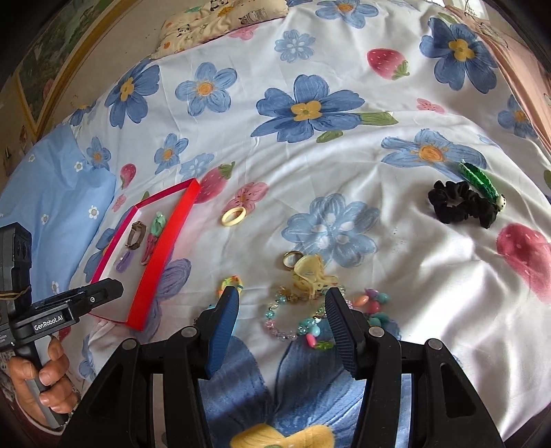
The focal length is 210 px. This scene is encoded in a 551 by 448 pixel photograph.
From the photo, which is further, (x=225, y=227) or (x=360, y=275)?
(x=225, y=227)

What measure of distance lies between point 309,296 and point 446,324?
11.7cm

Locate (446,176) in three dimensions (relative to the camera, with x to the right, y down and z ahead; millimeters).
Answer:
(208, -74, 195)

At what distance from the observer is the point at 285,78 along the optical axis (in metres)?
0.451

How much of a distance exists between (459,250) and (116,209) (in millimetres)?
855

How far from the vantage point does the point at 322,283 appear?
0.558ft

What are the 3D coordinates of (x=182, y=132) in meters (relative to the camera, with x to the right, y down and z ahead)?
(-0.296, -0.316, 0.542)

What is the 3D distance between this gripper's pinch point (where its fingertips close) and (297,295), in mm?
59

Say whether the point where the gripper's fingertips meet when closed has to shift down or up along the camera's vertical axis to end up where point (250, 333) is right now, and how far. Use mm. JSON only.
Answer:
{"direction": "down", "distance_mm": 49}

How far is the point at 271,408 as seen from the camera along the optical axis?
0.385ft

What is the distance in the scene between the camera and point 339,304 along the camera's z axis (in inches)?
3.82

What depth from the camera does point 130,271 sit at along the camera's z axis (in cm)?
30.6

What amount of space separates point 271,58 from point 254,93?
0.116m

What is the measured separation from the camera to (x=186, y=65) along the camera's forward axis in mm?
413

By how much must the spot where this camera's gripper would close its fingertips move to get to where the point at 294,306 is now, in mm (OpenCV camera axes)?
(12, 25, 49)

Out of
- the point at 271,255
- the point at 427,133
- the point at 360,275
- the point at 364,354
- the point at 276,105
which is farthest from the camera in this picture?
the point at 276,105

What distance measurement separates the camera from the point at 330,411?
9.6cm

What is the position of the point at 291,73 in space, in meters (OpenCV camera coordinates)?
(0.033, -0.431, 0.443)

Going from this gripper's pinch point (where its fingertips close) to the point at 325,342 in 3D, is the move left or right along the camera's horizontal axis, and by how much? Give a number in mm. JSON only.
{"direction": "right", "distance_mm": 33}

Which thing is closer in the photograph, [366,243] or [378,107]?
[366,243]

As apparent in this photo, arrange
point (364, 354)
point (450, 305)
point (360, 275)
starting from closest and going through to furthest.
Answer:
point (364, 354) → point (450, 305) → point (360, 275)

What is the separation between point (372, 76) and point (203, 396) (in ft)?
2.267

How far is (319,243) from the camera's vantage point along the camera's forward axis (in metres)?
0.222

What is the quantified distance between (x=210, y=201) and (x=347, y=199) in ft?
0.818

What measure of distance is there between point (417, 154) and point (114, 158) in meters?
0.942

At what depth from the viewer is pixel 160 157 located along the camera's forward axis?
0.571 m

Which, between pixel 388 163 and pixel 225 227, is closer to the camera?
pixel 388 163
